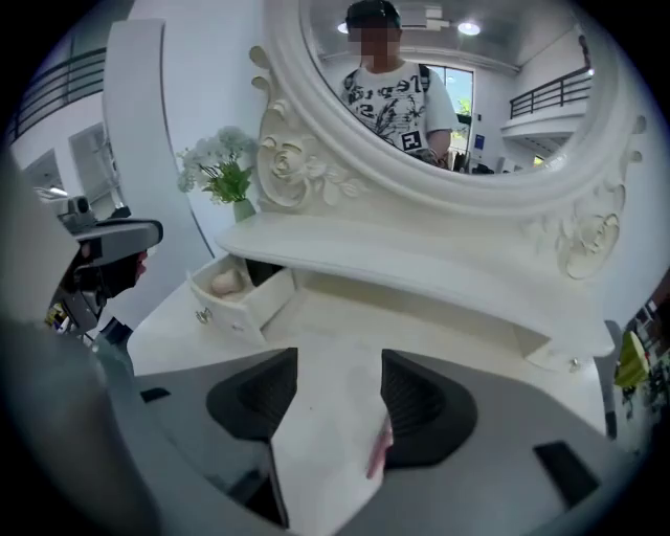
- The raised shelf at (419, 263) is how far from the camera in meters? Roughly is fine. Tell me briefly.
- Estimated at 0.17 m.
- So is the spot at (290, 195) further from the camera than 0.16 m, would you say?
- Yep
- From where this photo was taken, how far away is the spot at (264, 247) in meters? Roughly is fine. Tell me briefly.
- The camera is 0.21 m from the spot at (264, 247).
- what depth is the spot at (318, 397) at
In meters, please. Roughly is fine. Tell me briefly.
- I'd estimate 0.15 m.
- The spot at (262, 229) vs the spot at (320, 372): is the first one nearer the camera?
- Nope
- How far off is the spot at (356, 261) from whoever took this picture in meters? Roughly is fine. Tell me briefly.
- 0.18 m, roughly.
- The spot at (292, 362) is how far from the camera in meters? Roughly is fine. Tell me briefly.
- About 0.08 m.
